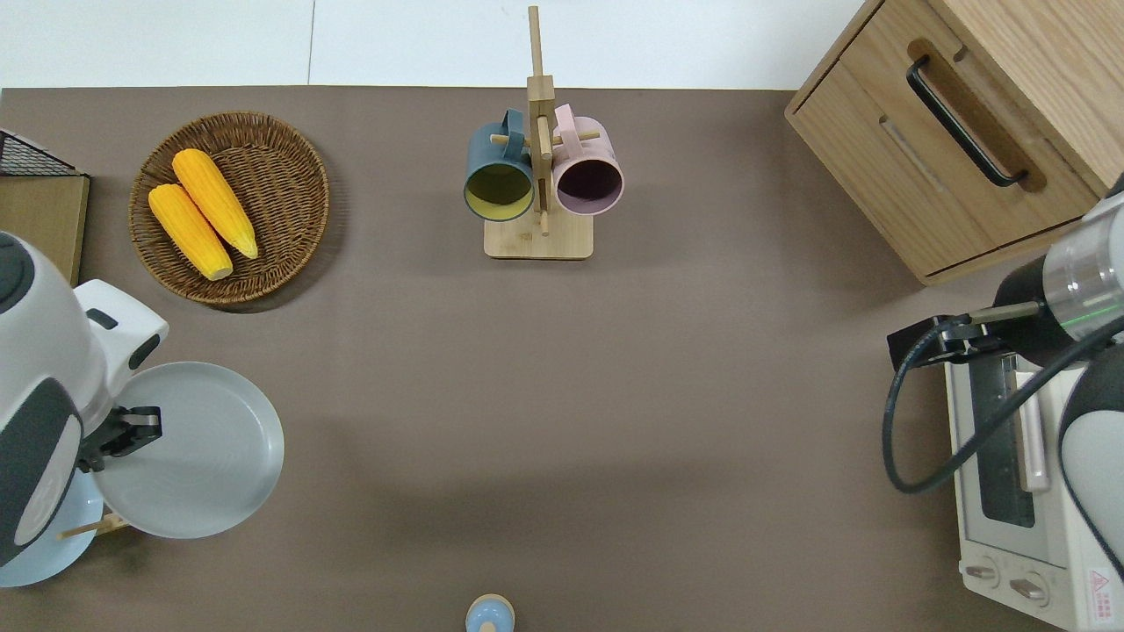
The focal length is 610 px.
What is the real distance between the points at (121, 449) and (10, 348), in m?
0.28
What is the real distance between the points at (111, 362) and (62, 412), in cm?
10.8
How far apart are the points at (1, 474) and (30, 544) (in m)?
0.06
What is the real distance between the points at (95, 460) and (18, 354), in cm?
29.1
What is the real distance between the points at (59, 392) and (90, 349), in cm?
7.2
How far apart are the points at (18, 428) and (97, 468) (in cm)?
31.0
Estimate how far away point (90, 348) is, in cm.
39.1
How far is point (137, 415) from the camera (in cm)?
52.0
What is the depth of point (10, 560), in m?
0.32
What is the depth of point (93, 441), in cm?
45.7
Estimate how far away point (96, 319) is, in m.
0.44
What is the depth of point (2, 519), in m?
0.29
